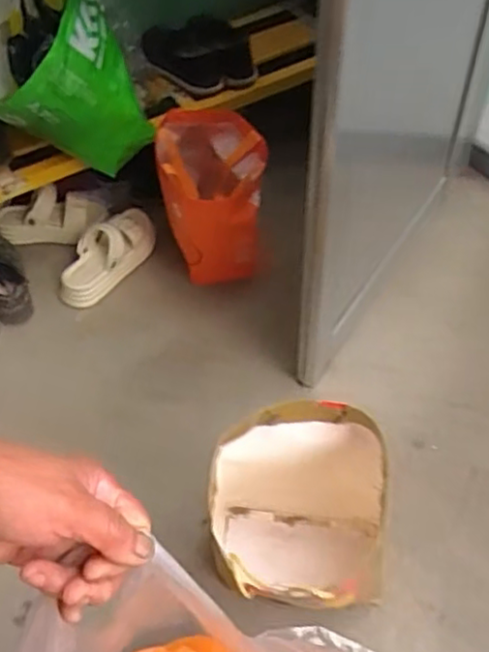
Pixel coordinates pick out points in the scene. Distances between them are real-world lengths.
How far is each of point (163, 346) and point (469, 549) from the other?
1.984ft

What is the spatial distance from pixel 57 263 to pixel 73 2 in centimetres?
53.1

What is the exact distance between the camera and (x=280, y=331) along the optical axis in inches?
46.08

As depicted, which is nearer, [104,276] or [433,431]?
[433,431]

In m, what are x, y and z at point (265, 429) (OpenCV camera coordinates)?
(0.025, 0.126, 0.827)

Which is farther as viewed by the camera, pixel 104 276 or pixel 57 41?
pixel 104 276

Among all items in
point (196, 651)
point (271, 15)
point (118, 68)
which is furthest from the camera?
point (271, 15)

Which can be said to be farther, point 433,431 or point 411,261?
point 411,261

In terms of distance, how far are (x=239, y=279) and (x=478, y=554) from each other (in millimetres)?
587

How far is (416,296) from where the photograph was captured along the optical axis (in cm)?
125.0

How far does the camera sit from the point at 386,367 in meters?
1.166

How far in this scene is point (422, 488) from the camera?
1059 mm

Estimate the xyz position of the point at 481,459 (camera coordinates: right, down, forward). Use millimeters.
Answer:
(372, 209, 1089)

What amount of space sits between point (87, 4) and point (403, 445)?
0.862m

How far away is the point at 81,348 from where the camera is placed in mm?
1269

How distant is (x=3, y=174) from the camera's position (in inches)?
44.64

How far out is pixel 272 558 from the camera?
993 mm

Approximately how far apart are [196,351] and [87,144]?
0.421 meters

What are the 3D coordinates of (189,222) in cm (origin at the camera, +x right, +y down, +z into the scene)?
(-9.5, -17.7, 112.2)

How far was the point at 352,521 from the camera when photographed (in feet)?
3.313

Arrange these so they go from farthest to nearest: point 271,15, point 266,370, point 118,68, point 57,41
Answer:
point 271,15
point 266,370
point 118,68
point 57,41

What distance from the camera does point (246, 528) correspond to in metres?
1.027

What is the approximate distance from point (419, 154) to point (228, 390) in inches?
24.69
